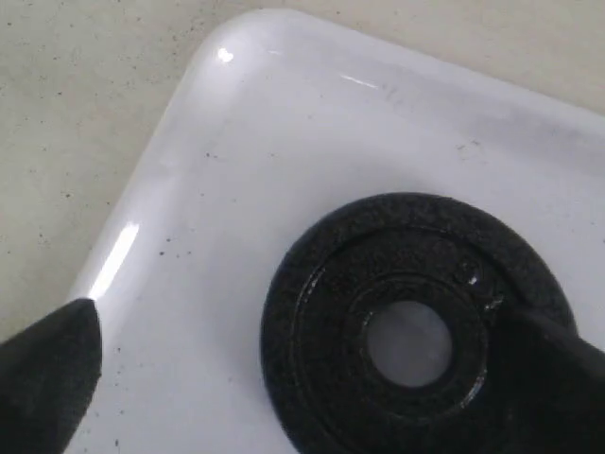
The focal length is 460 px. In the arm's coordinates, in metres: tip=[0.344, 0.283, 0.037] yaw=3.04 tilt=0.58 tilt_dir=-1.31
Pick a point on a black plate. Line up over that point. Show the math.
Black plate: pixel (321, 313)
Where the gripper would land: (313, 324)
Offset right in the image: about 0.003 m
Offset up in the image: about 0.003 m
Image right, in the arm's axes = (cos(yaw), sin(yaw)) = (cos(3.04), sin(3.04)) = (-0.995, 0.101)
Image up, in the arm's axes = (-sin(yaw), cos(yaw)) = (-0.101, -0.995)
Move = offset right * image right + offset up * image up = 0.003 * (-0.995, 0.101) + 0.003 * (-0.101, -0.995) = (-0.003, -0.003) m
Target = tip + move = (0.344, 0.283) + (-0.003, -0.003) = (0.341, 0.280) m
Length of the move = sqrt((-0.003)^2 + (-0.003)^2) = 0.004 m
Lined up already (within 0.02 m)? 0.004 < 0.02, so yes
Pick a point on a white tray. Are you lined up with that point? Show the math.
White tray: pixel (285, 142)
Where the gripper would land: (313, 324)
Offset right in the image: about -0.015 m
Offset up in the image: about 0.064 m
Image right, in the arm's axes = (cos(yaw), sin(yaw)) = (cos(3.04), sin(3.04)) = (-0.995, 0.101)
Image up, in the arm's axes = (-sin(yaw), cos(yaw)) = (-0.101, -0.995)
Move = offset right * image right + offset up * image up = -0.015 * (-0.995, 0.101) + 0.064 * (-0.101, -0.995) = (0.008, -0.065) m
Target = tip + move = (0.344, 0.283) + (0.008, -0.065) = (0.352, 0.218) m
Length of the move = sqrt(0.008^2 + (-0.065)^2) = 0.065 m
Lined up (within 0.02 m)? 0.065 >= 0.02, so no
